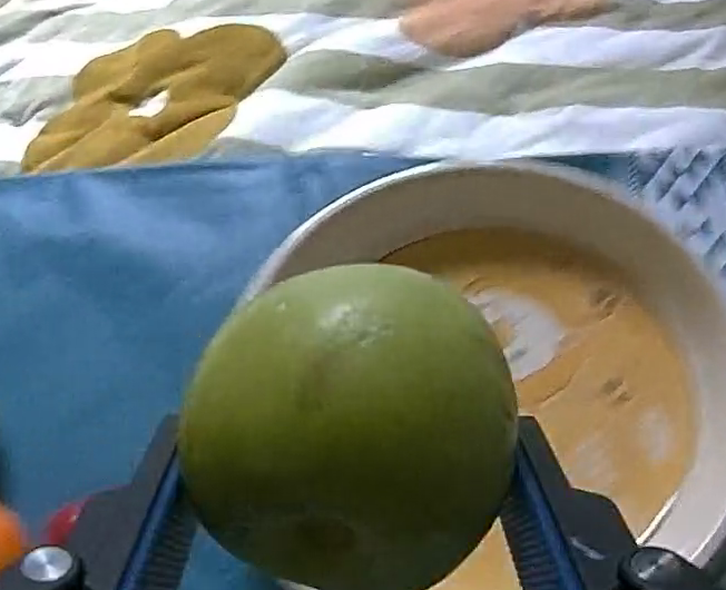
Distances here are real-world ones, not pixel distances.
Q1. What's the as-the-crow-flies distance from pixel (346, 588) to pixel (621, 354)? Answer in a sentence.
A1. The segment joining pixel (346, 588) and pixel (621, 354) has a length of 20.0 cm.

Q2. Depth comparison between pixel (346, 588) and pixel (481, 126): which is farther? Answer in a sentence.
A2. Of pixel (346, 588) and pixel (481, 126), the more distant from the viewpoint is pixel (481, 126).

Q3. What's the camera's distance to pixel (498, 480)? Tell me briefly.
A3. Pixel (498, 480) has a depth from the camera of 9.7 cm.

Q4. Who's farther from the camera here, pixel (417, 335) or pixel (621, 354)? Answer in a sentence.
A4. Comparing pixel (621, 354) and pixel (417, 335), the more distant object is pixel (621, 354).

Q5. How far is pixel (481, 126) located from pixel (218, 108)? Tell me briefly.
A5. The 3D distance between pixel (481, 126) and pixel (218, 108) comes to 26.6 cm.

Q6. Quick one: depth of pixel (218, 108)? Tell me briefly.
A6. Pixel (218, 108) appears at a camera distance of 67.1 cm.

